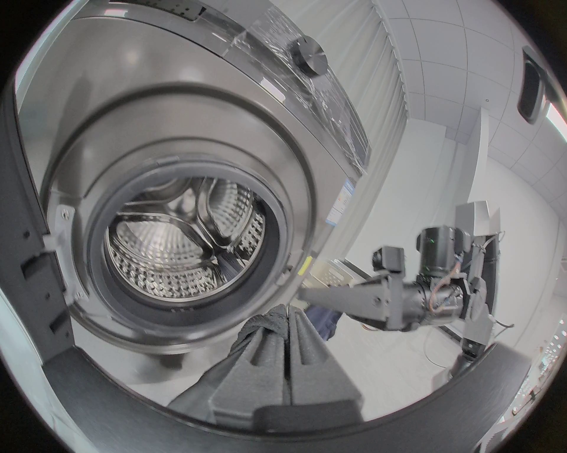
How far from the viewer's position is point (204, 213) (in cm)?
44.9

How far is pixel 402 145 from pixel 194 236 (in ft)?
9.483

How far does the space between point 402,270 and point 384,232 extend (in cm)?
229.0

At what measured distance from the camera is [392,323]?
3.80 inches

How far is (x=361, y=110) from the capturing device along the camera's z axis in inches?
38.78

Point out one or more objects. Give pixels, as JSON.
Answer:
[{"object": "black cloth", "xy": [265, 323]}]

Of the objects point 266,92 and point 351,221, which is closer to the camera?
point 266,92

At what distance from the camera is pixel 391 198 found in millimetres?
1967

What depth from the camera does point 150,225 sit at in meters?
0.360

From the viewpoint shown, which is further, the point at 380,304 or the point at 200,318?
the point at 200,318

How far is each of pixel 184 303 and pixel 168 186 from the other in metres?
0.296

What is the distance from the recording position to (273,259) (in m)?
0.308

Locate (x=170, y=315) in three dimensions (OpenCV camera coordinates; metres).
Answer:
(-0.223, 0.177, 0.234)

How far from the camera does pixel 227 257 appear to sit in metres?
0.534

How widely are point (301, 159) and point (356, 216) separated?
1929 millimetres

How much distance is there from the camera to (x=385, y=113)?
1240 millimetres

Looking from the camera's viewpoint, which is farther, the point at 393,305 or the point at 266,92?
the point at 266,92

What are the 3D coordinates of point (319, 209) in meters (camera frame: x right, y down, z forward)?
(0.073, -0.034, 0.305)
